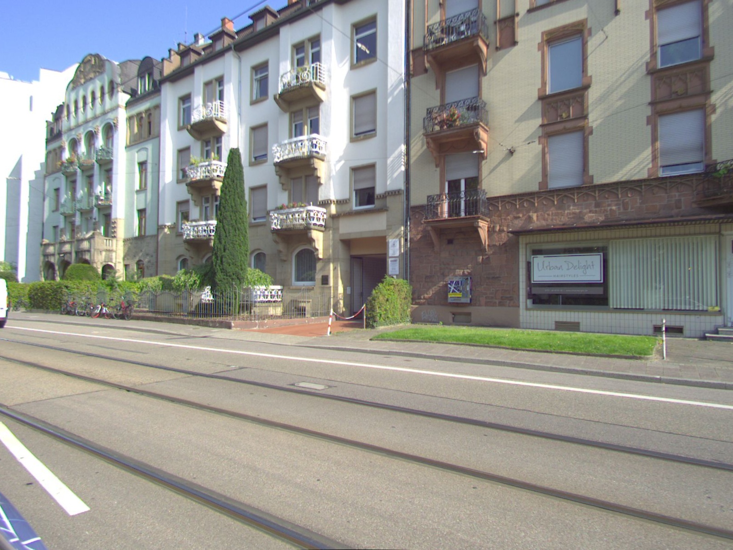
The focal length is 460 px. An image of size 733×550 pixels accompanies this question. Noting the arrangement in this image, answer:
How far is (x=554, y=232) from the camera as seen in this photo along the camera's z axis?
16394 millimetres

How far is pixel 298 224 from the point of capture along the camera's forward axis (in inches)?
874

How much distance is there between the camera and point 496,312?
58.6ft

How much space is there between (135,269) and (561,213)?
2944cm

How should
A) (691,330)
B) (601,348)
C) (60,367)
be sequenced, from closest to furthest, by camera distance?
(60,367), (601,348), (691,330)

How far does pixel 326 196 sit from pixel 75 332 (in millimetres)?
12175

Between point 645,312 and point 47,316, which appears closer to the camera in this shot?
point 645,312

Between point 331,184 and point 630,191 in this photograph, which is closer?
point 630,191

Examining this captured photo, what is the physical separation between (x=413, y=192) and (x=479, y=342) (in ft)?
30.8

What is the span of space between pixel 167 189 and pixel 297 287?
13.9m

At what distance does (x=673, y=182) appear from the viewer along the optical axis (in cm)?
1481

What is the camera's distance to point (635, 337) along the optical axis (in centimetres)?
1307

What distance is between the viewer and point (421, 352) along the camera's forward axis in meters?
11.9

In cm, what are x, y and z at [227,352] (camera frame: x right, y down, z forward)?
(-365, 197, 1192)

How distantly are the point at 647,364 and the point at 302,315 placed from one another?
16364 millimetres

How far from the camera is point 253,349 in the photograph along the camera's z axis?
12585 mm

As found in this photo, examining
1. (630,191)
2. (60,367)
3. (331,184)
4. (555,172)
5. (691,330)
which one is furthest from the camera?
(331,184)

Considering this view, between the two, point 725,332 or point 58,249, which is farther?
point 58,249

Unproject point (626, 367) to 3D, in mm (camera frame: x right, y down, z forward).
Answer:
(5561, 1915, 9912)

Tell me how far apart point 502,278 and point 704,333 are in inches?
253

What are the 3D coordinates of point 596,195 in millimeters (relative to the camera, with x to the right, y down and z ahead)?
(7985, -2704, 16032)

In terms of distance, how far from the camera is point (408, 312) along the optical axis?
19384 mm

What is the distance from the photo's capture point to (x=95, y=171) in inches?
1433
